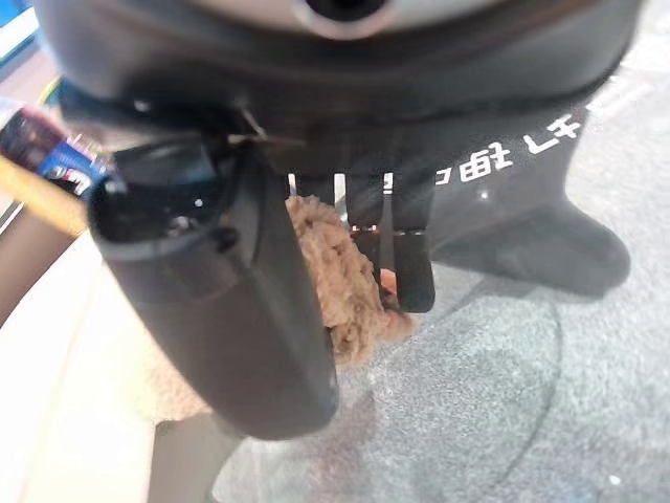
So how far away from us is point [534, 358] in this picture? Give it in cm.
40.9 centimetres
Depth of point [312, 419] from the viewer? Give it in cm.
8.2 centimetres
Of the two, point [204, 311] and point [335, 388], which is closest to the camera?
point [204, 311]
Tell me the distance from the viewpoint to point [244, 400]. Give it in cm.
7.3 centimetres
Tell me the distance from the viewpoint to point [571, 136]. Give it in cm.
15.0 centimetres
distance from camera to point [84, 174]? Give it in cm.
38.0 centimetres
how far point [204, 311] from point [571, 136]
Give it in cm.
18.0 centimetres
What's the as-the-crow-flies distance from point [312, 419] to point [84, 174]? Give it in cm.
44.4 centimetres
